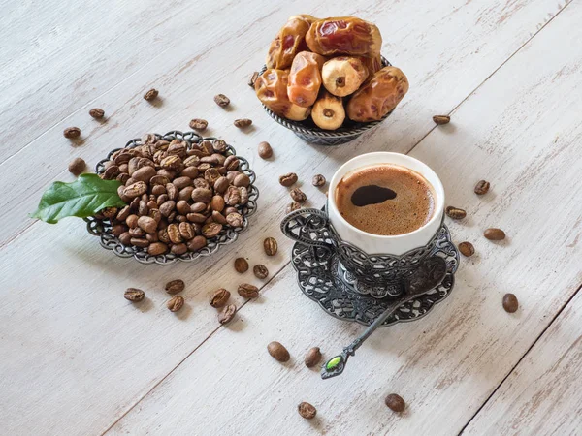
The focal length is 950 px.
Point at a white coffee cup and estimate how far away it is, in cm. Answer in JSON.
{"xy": [379, 239], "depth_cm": 49.1}
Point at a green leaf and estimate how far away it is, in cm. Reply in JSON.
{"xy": [78, 199], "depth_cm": 56.3}
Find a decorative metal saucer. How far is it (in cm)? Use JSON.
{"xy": [173, 258], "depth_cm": 55.8}
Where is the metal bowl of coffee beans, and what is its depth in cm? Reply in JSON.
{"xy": [175, 199], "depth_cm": 57.6}
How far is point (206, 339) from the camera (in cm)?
54.4
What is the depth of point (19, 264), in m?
0.576
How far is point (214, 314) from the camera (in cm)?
55.3
